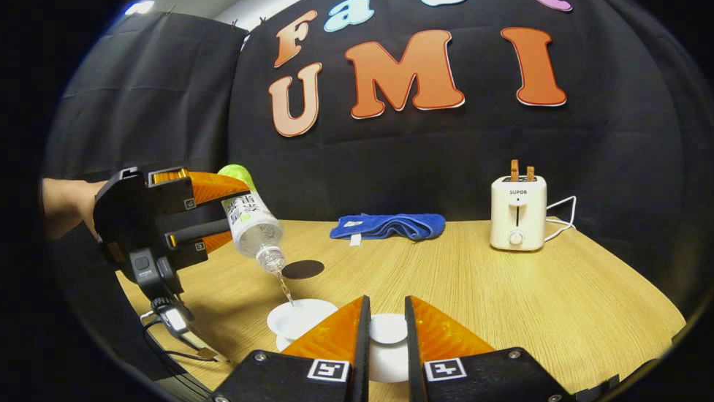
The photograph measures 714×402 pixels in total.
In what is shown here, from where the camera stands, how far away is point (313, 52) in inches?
27.65

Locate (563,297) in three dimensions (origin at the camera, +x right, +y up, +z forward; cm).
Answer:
(27.8, -15.7, 19.6)

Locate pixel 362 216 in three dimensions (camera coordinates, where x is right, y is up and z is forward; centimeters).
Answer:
(1.7, -6.0, 77.5)

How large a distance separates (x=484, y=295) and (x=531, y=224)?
0.193m

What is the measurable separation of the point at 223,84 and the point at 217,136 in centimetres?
34.5

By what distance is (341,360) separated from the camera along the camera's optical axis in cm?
7.9

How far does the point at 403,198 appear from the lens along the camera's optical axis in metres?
0.702

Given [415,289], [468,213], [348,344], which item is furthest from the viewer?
[468,213]

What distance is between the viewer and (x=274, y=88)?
0.839 metres

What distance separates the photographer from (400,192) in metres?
0.700

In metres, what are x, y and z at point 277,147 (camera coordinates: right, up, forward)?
(-0.329, 0.243, 0.886)

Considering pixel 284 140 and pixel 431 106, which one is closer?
pixel 431 106

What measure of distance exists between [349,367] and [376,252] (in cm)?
47.6

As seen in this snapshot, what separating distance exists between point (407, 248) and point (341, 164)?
39.1 centimetres

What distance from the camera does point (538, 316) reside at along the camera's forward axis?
18.5 centimetres

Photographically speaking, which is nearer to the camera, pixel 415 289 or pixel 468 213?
pixel 415 289

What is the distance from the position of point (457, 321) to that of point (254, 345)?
0.266 metres

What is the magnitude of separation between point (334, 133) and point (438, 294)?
63.1 centimetres

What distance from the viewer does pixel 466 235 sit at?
53.9cm

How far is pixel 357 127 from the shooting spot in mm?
698

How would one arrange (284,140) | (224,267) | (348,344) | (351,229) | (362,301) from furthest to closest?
(284,140) > (351,229) > (224,267) > (362,301) > (348,344)

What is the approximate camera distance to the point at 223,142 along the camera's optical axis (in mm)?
1022

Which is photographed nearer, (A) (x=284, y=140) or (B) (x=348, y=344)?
(B) (x=348, y=344)
